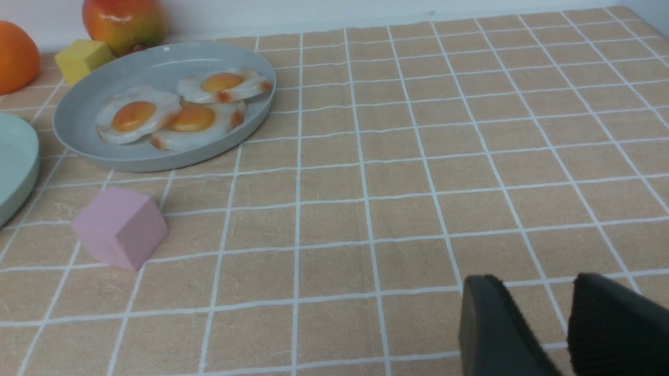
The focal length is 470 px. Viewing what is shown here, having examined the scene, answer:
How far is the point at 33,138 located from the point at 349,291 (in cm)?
28.6

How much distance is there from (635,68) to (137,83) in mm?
464

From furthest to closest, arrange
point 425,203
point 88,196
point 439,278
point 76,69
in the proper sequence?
point 76,69, point 88,196, point 425,203, point 439,278

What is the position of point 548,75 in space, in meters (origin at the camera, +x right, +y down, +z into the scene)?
(0.184, -0.110, 0.432)

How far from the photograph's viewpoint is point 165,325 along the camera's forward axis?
26.6 cm

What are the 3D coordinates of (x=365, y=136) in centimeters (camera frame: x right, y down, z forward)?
(1.7, -4.9, 38.2)

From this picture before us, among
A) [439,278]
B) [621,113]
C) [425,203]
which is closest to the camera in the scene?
[439,278]

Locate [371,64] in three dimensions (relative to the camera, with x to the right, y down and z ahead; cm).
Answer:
(2.7, -13.0, 46.5)

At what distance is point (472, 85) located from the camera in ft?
1.40

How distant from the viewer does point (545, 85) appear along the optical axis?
0.42 metres

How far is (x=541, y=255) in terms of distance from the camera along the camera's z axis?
0.29 metres

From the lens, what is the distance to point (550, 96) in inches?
16.04

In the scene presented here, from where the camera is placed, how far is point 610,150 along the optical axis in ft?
1.15

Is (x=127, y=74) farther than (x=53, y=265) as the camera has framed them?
Yes

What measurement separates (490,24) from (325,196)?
0.31 metres

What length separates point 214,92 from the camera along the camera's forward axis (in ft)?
1.36

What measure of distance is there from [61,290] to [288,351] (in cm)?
14.8

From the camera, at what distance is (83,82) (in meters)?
0.43

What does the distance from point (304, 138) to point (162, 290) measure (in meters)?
0.16

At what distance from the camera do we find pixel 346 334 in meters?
0.26

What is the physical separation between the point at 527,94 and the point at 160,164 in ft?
1.01

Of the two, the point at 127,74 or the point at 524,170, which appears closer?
the point at 524,170
